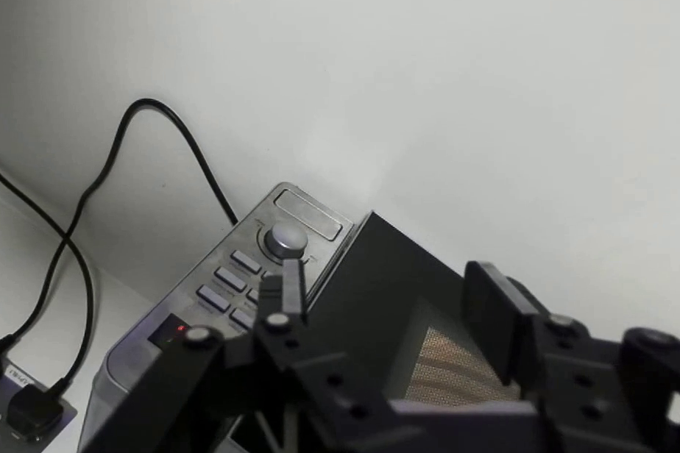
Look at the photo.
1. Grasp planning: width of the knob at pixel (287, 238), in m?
0.034
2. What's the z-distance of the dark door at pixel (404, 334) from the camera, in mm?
371
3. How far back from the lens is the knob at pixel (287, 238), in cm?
38.6
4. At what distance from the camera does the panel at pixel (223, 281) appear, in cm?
34.8
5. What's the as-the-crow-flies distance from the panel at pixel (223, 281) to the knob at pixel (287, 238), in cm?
6.5
